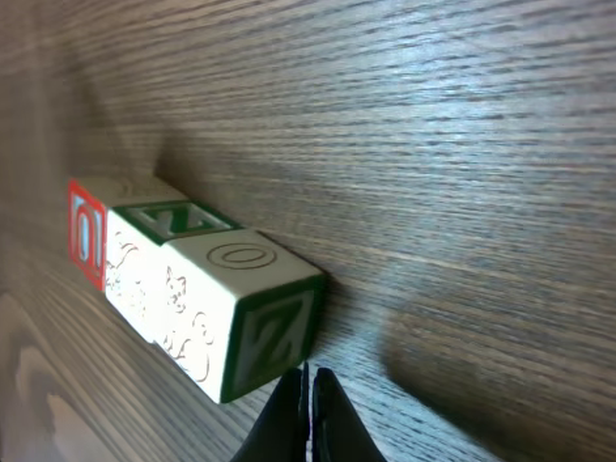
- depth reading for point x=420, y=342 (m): 0.09
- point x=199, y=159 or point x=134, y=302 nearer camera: point x=134, y=302
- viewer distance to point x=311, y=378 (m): 0.12
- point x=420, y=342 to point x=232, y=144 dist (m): 0.08
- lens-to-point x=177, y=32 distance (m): 0.14
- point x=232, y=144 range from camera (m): 0.13
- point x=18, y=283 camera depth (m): 0.32
